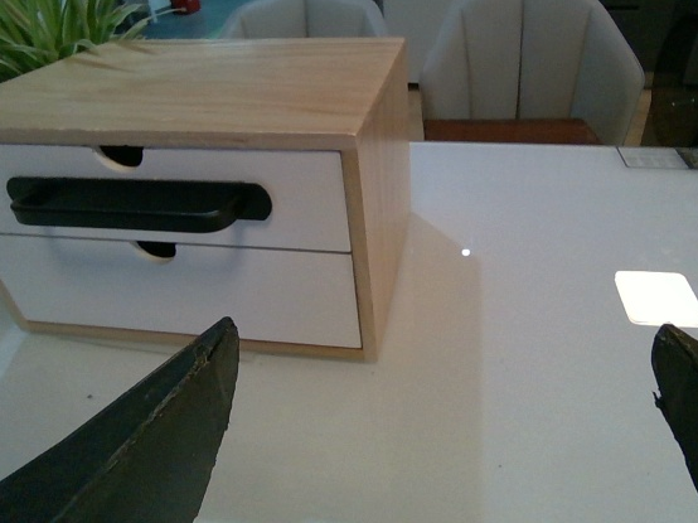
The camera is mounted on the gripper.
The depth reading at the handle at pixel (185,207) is 0.331 metres.
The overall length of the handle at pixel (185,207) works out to 0.182 metres.
